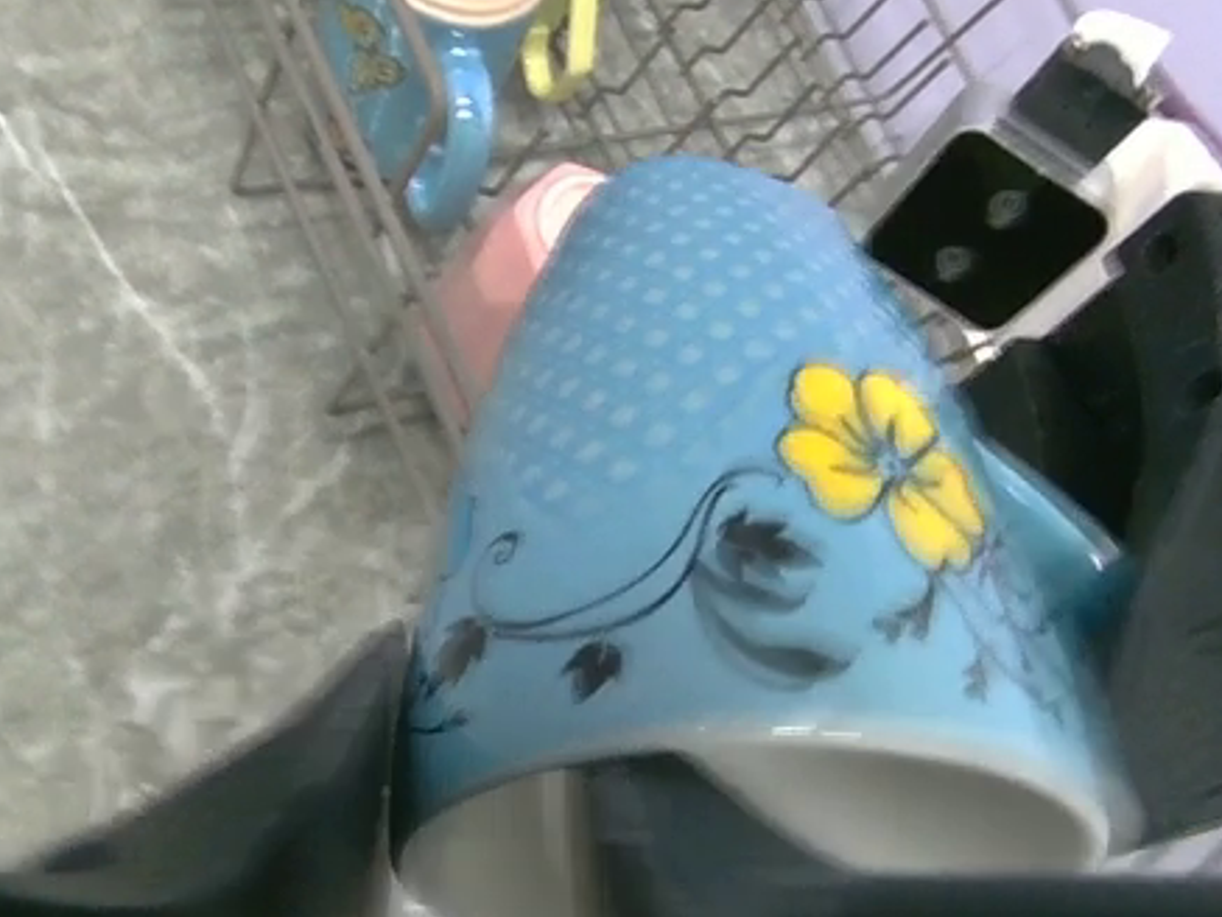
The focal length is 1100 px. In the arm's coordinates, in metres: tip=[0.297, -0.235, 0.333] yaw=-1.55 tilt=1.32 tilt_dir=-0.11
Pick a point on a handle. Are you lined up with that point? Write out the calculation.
Handle: pixel (446, 183)
Where the gripper would land, going straight down: (489, 662)
Offset right in the picture ≈ 0.067 m, after correcting for the viewing angle (in raw pixels, the point is left of the landing spot)
Offset up in the picture ≈ 0.269 m
Picture right, in the arm's axes = (cos(yaw), sin(yaw)) = (cos(-1.55), sin(-1.55)) = (0.021, -1.000)
Picture up, in the arm's axes = (-sin(yaw), cos(yaw)) = (1.000, 0.021)
Move = offset right × picture right + offset up × picture up = 0.067 × (0.021, -1.000) + 0.269 × (1.000, 0.021) = (0.270, -0.061) m
Goal = tip + move = (0.297, -0.235) + (0.270, -0.061) = (0.567, -0.296) m
Length of the move = √(0.270² + (-0.061)²) = 0.277 m
Lined up (within 0.02 m)? 0.277 ≥ 0.02, so no
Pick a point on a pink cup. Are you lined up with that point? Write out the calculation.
Pink cup: pixel (485, 286)
Where the gripper would land, going straight down: (489, 662)
Offset right in the picture ≈ 0.075 m
Offset up in the picture ≈ 0.203 m
Picture right, in the arm's axes = (cos(yaw), sin(yaw)) = (cos(-1.55), sin(-1.55)) = (0.021, -1.000)
Picture up, in the arm's axes = (-sin(yaw), cos(yaw)) = (1.000, 0.021)
Move = offset right × picture right + offset up × picture up = 0.075 × (0.021, -1.000) + 0.203 × (1.000, 0.021) = (0.205, -0.071) m
Goal = tip + move = (0.297, -0.235) + (0.205, -0.071) = (0.502, -0.306) m
Length of the move = √(0.205² + (-0.071)²) = 0.217 m
Lined up (within 0.02 m)? 0.217 ≥ 0.02, so no
